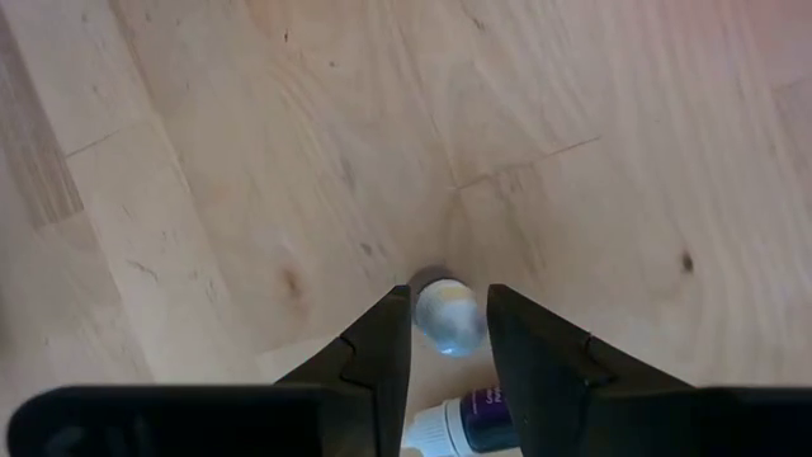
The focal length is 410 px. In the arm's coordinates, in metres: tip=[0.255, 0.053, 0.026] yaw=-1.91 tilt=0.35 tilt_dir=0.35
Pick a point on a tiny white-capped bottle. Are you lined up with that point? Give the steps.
Tiny white-capped bottle: at (449, 321)
Going straight down, the gripper lands at: (454, 286)
Gap right in the picture ≈ -0.001 m
Gap up in the picture ≈ -0.009 m
Picture right, in the arm's axes = (cos(yaw), sin(yaw)) = (cos(-1.91), sin(-1.91)) = (-0.333, -0.943)
Picture up, in the arm's axes = (-sin(yaw), cos(yaw)) = (0.943, -0.333)
Move = gap right × picture right + gap up × picture up = -0.001 × (-0.333, -0.943) + (-0.009) × (0.943, -0.333) = (-0.008, 0.004) m
Target = tip + move = (0.255, 0.053) + (-0.008, 0.004) = (0.247, 0.057) m
Length of the move = √((-0.008)² + 0.004²) = 0.009 m
Lined up (within 0.02 m)? 0.009 < 0.02, so yes
